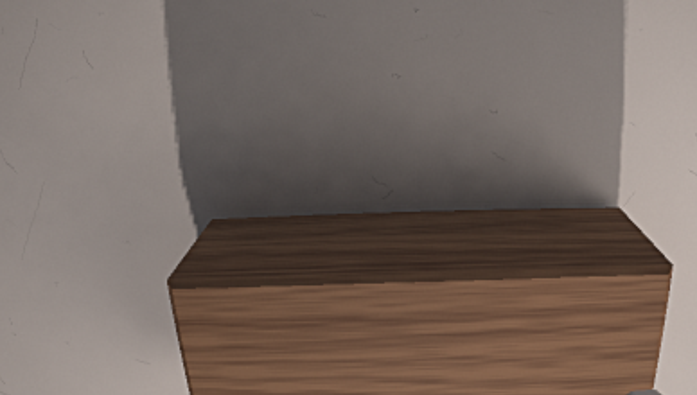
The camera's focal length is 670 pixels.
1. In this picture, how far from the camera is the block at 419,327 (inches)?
5.5
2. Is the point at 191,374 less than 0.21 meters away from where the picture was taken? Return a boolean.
True
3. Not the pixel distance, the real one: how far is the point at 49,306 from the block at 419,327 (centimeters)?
12.2
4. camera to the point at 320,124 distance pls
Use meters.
0.172
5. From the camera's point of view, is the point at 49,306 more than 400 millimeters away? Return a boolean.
False
